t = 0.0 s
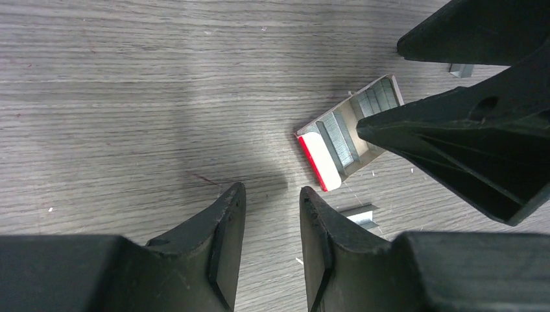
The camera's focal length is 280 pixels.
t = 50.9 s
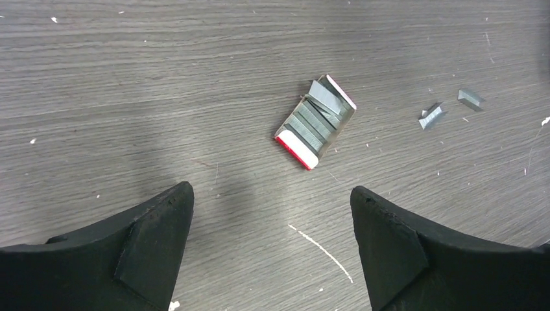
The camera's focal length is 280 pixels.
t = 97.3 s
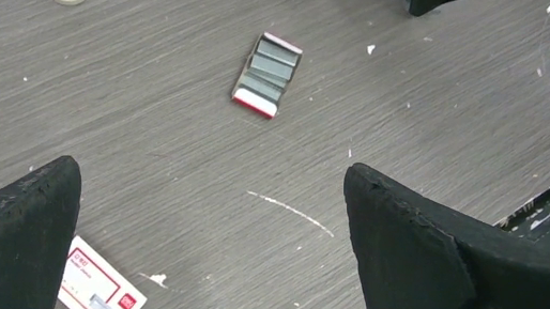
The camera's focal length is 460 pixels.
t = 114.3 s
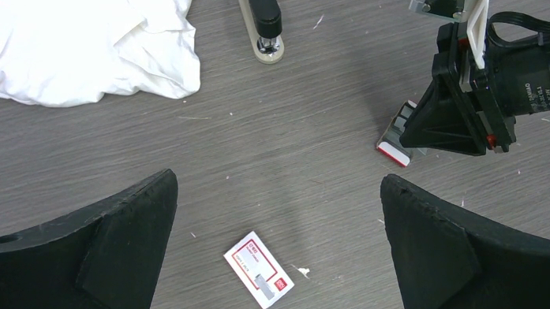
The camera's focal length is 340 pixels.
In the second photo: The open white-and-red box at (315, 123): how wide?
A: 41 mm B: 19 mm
A

